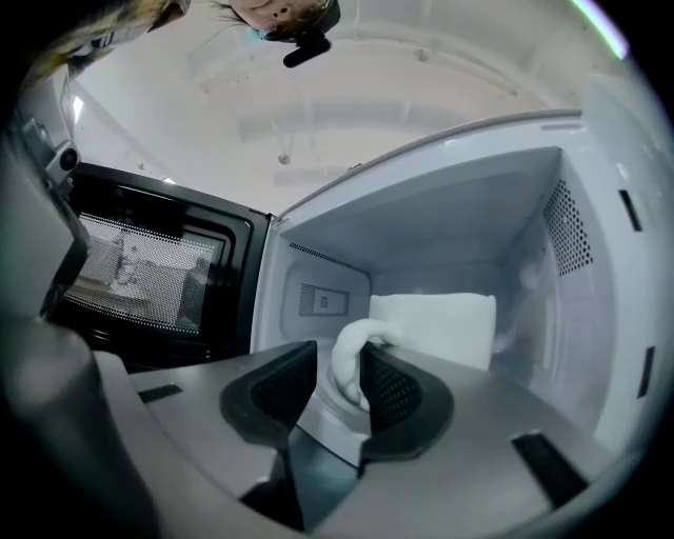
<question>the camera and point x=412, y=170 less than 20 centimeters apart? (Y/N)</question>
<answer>Y</answer>
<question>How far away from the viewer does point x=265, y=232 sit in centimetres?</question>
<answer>Roughly 20.4 centimeters from the viewpoint.</answer>
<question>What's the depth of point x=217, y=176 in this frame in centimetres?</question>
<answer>The camera is 212.1 centimeters from point x=217, y=176.</answer>
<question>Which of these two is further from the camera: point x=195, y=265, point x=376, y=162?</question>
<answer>Point x=195, y=265 is further.</answer>
